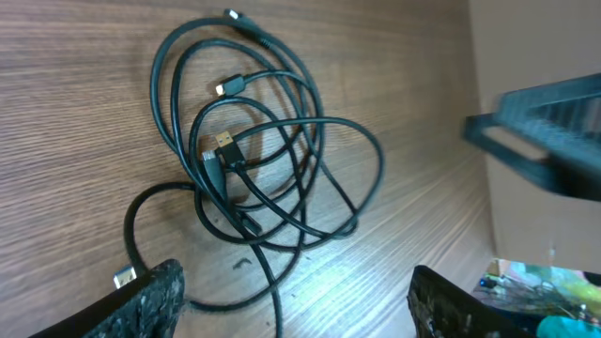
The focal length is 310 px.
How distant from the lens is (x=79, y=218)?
0.649ft

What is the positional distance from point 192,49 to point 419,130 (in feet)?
1.246

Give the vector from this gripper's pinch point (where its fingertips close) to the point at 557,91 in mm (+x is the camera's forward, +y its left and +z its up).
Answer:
(48, -123, 71)

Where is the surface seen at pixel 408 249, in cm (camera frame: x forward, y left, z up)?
(47.3, -16.8, -12.4)

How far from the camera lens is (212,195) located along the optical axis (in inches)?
9.58

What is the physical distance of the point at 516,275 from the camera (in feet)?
6.583

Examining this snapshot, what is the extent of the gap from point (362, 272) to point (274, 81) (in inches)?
10.30

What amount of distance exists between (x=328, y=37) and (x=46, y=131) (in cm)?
28.7

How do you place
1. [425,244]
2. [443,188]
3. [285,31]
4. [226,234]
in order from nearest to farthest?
[226,234] < [285,31] < [425,244] < [443,188]

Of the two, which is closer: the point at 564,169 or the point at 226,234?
the point at 564,169

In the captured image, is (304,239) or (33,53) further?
(304,239)

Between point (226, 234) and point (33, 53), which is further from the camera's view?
point (226, 234)

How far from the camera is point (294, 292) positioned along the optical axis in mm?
318

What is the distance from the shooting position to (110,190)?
210 millimetres

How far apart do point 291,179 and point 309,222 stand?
0.176 ft

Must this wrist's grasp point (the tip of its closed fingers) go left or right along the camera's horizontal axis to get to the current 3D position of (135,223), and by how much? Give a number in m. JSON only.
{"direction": "left", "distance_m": 0.119}

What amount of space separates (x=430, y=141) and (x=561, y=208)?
0.368 metres

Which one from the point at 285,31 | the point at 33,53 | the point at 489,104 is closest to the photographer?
the point at 33,53

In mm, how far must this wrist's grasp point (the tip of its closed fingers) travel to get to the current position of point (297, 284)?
242

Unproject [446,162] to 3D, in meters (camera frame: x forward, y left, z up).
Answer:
(0.567, -0.271, 0.013)

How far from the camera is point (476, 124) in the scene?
218 millimetres

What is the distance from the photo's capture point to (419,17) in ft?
1.657

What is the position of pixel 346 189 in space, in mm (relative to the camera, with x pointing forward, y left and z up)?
(375, -56, -24)

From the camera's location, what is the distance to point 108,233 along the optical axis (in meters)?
0.209

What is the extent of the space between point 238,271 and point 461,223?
507mm

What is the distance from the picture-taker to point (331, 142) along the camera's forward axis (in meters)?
0.358

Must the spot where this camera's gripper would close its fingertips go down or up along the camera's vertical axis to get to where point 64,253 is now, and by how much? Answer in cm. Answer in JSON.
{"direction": "down", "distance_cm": 2.0}
